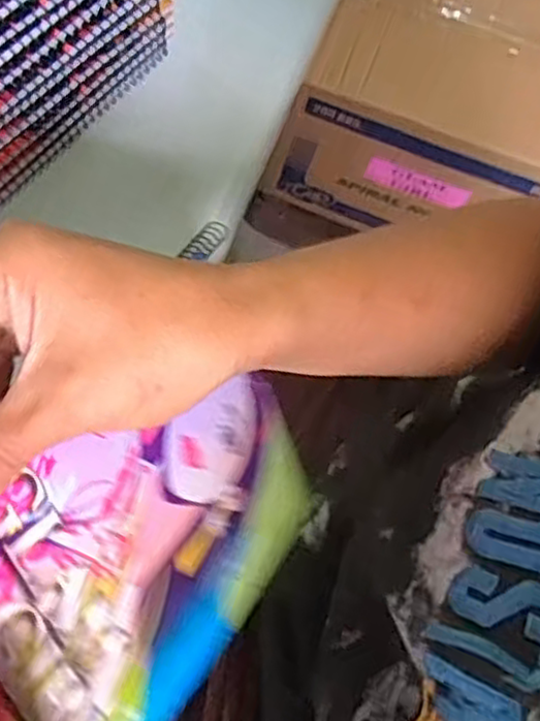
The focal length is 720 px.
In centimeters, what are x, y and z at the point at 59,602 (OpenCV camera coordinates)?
(-7.3, 7.9, 25.1)

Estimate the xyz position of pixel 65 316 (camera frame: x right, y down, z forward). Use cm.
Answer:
(-6.0, -1.3, 20.3)

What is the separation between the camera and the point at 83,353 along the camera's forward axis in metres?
0.201

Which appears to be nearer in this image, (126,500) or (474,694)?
(474,694)

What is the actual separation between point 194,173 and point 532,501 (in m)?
0.254

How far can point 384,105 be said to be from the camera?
2.894 feet

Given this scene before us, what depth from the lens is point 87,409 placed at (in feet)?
0.670

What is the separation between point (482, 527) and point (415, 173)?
0.754 m

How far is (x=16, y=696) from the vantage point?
0.240m

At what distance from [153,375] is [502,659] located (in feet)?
0.453

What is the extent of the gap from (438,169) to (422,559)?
72.8cm

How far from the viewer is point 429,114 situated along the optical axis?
0.892 metres

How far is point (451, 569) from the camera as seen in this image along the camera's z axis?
0.289m

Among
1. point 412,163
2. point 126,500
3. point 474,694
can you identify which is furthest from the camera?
point 412,163

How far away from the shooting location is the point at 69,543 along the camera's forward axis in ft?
0.829

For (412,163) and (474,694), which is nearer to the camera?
(474,694)

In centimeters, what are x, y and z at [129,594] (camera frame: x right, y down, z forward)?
(-5.4, 8.3, 27.8)

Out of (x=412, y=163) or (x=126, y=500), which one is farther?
(x=412, y=163)

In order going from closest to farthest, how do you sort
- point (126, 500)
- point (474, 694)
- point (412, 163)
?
point (474, 694) → point (126, 500) → point (412, 163)

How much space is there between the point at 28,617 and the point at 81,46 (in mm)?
277

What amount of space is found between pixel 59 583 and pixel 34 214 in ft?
0.741

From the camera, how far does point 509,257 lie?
0.309m

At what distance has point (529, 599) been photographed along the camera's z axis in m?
0.258
